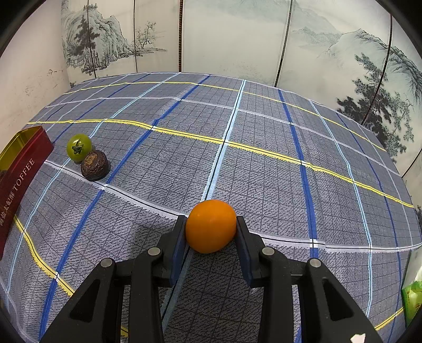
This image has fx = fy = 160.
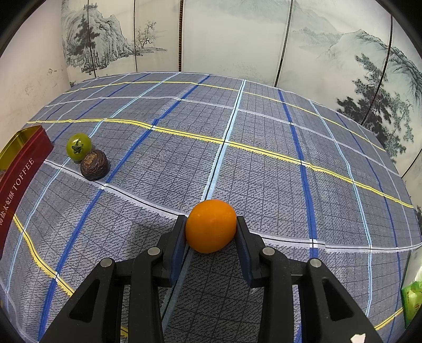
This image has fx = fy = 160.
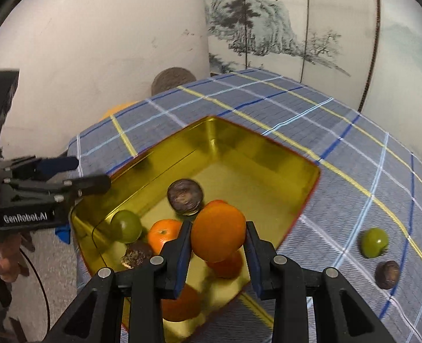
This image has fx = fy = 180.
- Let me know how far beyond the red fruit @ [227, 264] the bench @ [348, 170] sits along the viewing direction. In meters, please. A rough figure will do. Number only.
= 0.09
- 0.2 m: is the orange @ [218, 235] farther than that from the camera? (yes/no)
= no
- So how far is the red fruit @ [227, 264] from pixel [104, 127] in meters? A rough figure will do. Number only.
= 0.41
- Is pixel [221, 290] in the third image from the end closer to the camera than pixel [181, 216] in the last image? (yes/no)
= yes
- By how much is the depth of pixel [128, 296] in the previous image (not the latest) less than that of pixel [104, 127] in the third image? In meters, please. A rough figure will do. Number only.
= 0.29
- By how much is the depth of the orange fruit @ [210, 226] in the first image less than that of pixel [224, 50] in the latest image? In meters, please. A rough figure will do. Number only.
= 1.22
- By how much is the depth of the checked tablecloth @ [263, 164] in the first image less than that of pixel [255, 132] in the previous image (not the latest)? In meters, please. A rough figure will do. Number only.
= 0.04
